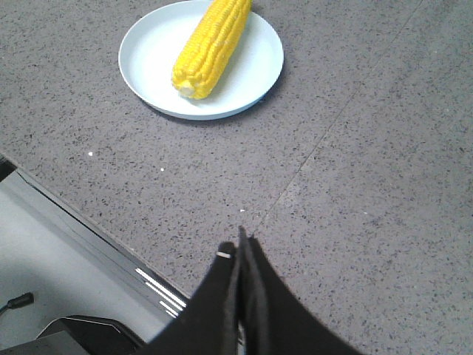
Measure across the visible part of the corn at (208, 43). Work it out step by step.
Physical span ≈ 4.6 cm
Endpoints: (191, 34), (231, 55)
Span in the image = √((231 − 191)² + (55 − 34)²) = 45 px
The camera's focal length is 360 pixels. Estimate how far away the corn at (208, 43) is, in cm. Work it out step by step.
Distance from the camera = focal length × physical span ÷ span in the image = 360 × 4.6 ÷ 45 = 36.8 cm
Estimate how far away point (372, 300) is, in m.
0.296
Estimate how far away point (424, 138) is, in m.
0.378
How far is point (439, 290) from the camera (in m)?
0.301
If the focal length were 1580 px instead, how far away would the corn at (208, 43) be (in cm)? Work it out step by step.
Distance from the camera = focal length × physical span ÷ span in the image = 1580 × 4.6 ÷ 45 = 161.5 cm
